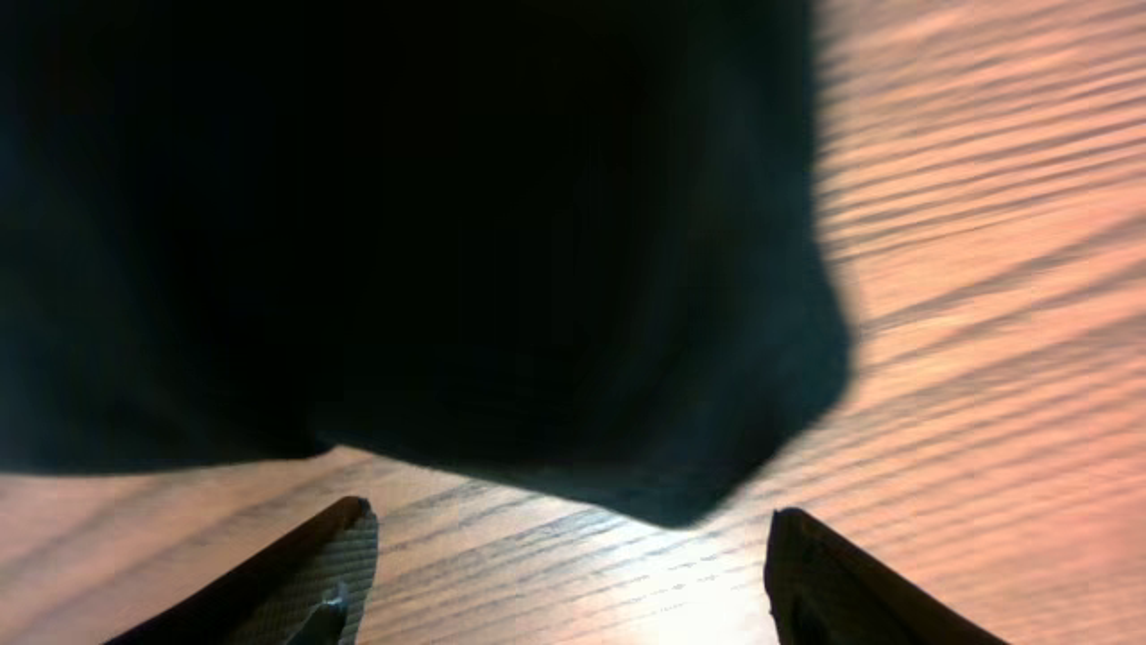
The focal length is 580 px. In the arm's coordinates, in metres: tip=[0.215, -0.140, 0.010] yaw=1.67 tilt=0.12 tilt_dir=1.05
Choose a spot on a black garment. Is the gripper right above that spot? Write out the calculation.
Black garment: pixel (407, 230)
Going straight down, the gripper lands at: (559, 429)
Error right in the picture ≈ -0.024 m
Error up in the picture ≈ 0.044 m
Picture right, in the arm's axes = (cos(yaw), sin(yaw)) = (cos(1.67), sin(1.67)) = (-0.099, 0.995)
Picture up, in the arm's axes = (-sin(yaw), cos(yaw)) = (-0.995, -0.099)
Move = error right × picture right + error up × picture up = -0.024 × (-0.099, 0.995) + 0.044 × (-0.995, -0.099) = (-0.041, -0.028) m
New position = tip + move = (0.215, -0.140) + (-0.041, -0.028) = (0.174, -0.168) m
Length of the move = √((-0.041)² + (-0.028)²) = 0.050 m
Lined up (within 0.02 m)? 0.050 ≥ 0.02, so no
